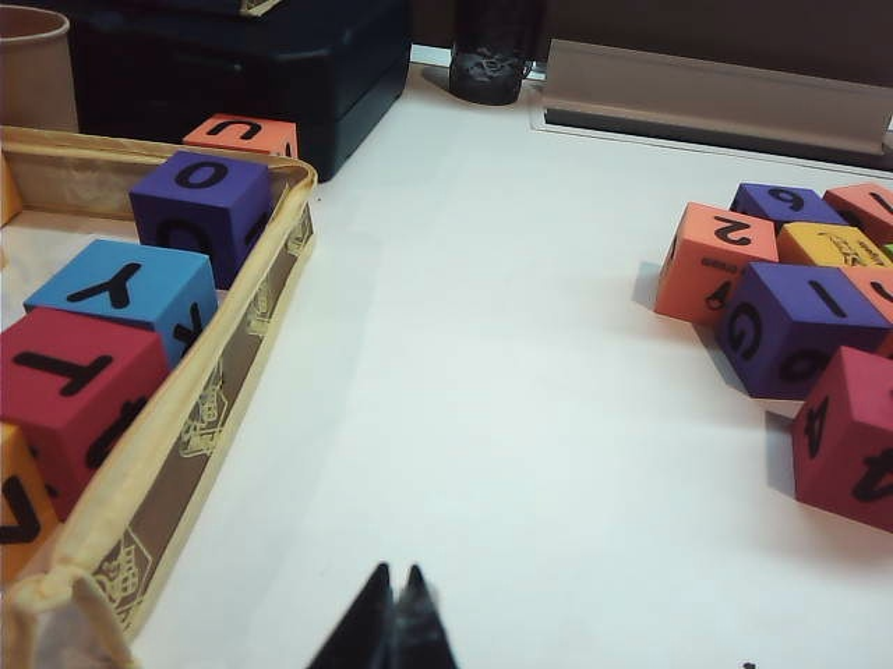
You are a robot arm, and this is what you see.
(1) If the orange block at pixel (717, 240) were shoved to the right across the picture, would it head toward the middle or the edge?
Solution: the edge
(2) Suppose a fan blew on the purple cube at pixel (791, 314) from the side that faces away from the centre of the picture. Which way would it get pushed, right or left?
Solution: left
